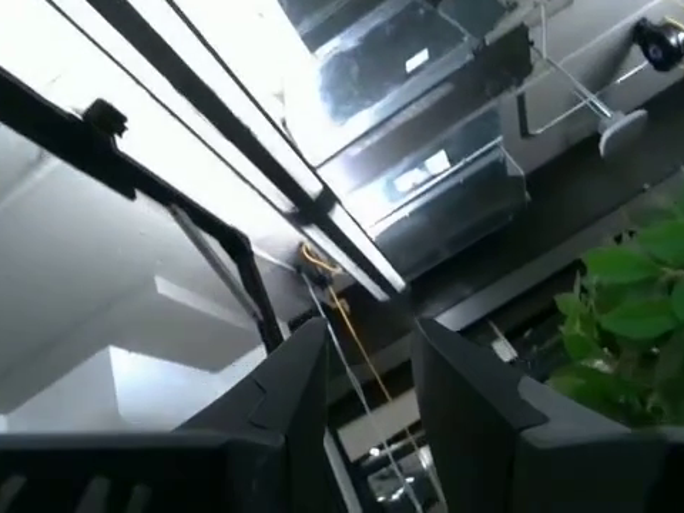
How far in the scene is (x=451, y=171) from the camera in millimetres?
2494

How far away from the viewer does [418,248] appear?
2837 millimetres

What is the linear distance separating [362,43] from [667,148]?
2420mm

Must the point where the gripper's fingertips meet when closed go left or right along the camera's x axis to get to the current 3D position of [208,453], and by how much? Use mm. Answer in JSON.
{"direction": "left", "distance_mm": 18}

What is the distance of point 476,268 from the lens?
3145mm

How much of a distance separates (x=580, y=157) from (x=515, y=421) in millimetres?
3436

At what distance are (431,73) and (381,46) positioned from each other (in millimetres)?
295

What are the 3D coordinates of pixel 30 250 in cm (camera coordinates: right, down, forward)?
(-106.7, -2.2, 154.6)

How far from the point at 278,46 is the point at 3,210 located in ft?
3.26

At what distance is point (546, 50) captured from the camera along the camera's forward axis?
7.339 feet

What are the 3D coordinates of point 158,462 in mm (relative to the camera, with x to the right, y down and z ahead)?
(-14, 15, 34)

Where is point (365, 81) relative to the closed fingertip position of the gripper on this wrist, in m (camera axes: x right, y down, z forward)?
(0.078, -0.666, 1.605)

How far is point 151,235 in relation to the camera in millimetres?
1755

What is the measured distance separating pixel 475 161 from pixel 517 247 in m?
0.85

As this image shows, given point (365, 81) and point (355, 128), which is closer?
point (365, 81)

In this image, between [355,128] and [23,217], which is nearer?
[23,217]

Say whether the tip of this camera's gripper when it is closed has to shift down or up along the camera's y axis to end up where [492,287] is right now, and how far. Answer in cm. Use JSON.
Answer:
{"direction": "down", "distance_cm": 18.7}

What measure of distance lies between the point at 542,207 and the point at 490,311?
769 mm

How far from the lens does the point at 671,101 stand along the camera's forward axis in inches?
116.92

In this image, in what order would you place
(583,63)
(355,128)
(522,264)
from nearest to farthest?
(355,128), (583,63), (522,264)

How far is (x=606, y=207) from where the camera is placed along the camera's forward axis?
2999mm

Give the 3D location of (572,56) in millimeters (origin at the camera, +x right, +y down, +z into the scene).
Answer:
(1162, -1012, 2345)

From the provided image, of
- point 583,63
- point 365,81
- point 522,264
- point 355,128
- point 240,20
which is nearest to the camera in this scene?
point 240,20

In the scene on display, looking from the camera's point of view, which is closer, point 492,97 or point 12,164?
point 12,164

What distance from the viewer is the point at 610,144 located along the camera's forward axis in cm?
290.6

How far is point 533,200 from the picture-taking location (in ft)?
10.17

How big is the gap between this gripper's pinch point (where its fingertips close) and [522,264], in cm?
320.5
